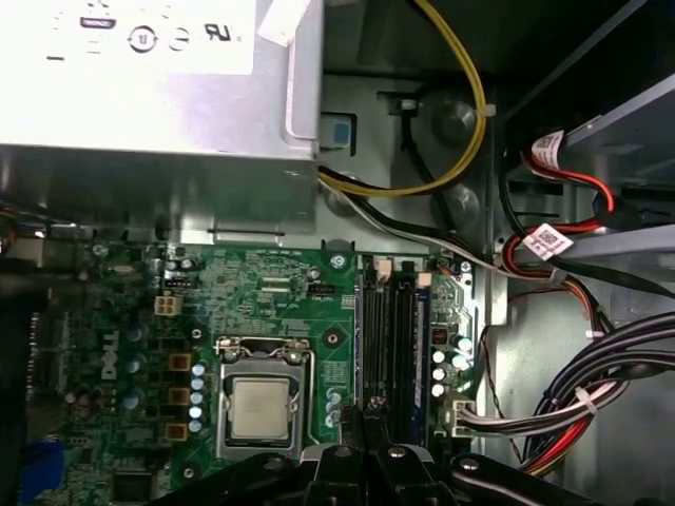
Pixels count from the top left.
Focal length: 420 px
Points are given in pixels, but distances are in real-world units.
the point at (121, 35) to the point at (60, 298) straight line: 0.182 m
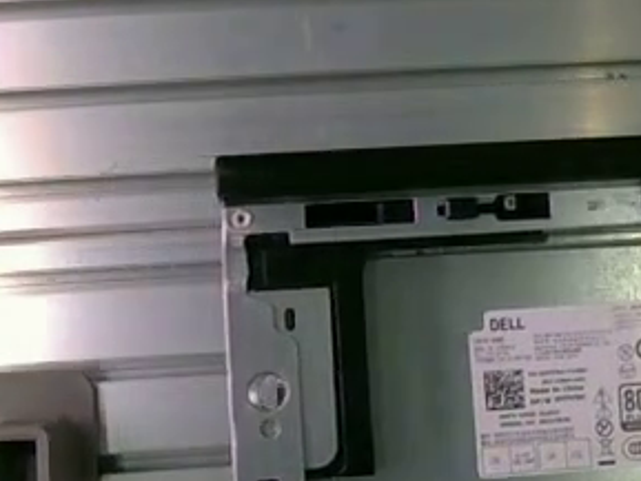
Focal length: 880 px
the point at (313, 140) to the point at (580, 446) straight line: 0.203 m
